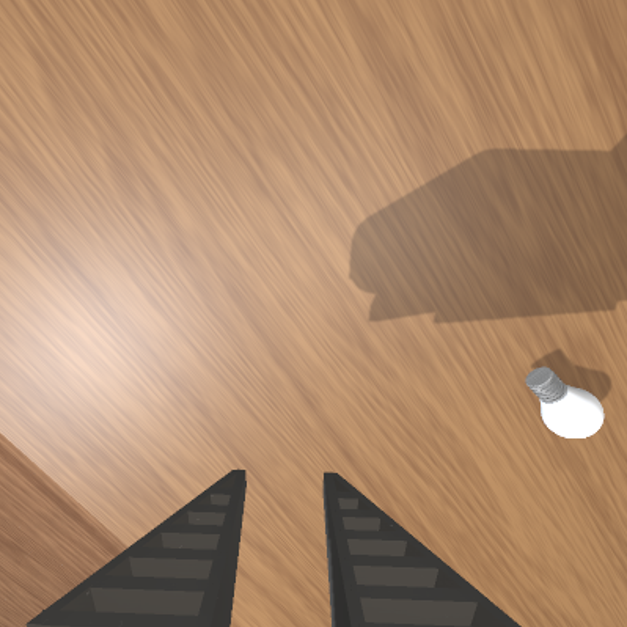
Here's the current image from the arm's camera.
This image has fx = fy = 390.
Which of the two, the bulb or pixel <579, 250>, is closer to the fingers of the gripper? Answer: the bulb
